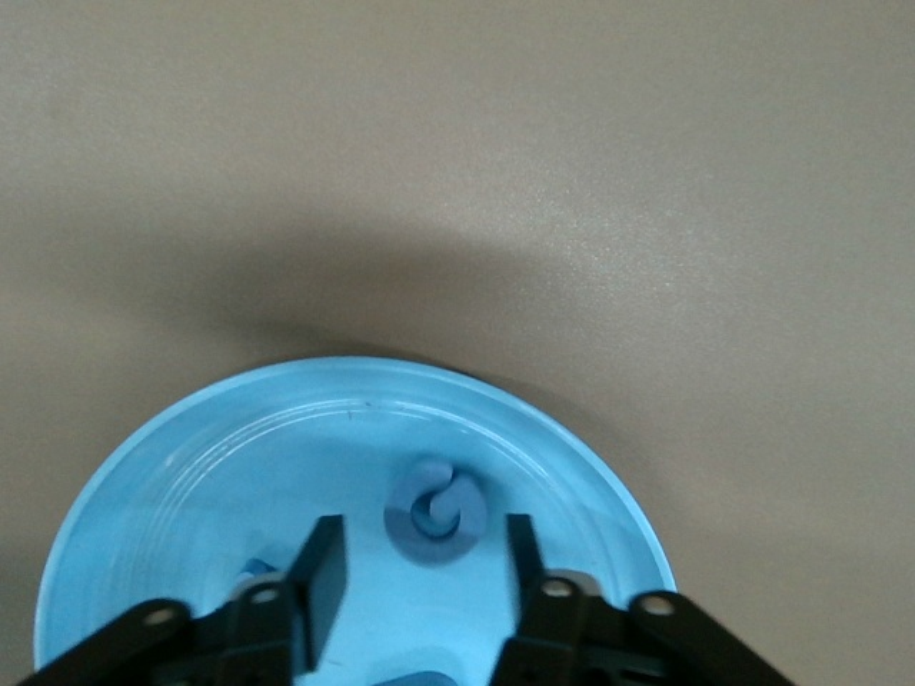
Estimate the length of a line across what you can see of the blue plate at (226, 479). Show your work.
Physical size ≈ 16.9 cm
Edge pixels: (65, 521), (646, 521)
Apparent size = 646 − 65 = 581 px
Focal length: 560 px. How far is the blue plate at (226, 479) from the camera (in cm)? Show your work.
Depth = focal length × physical size / apparent size = 560 × 16.9 / 581 = 16.3 cm
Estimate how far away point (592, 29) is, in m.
0.16
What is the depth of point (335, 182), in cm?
17.1
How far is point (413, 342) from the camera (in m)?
0.18
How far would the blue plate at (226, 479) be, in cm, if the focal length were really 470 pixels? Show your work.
Depth = focal length × physical size / apparent size = 470 × 16.9 / 581 = 13.7 cm
